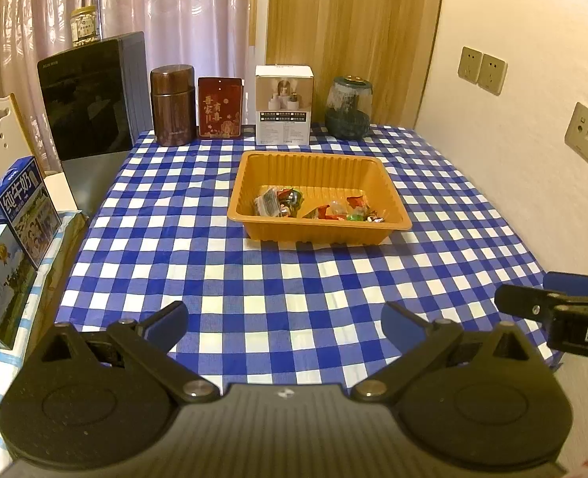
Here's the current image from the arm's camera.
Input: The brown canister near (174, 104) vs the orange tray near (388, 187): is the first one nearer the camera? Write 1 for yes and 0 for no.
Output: 0
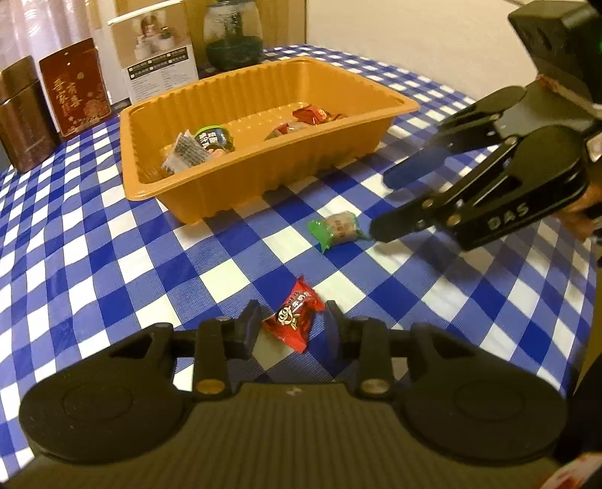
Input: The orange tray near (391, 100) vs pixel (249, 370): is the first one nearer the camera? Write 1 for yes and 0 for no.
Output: 0
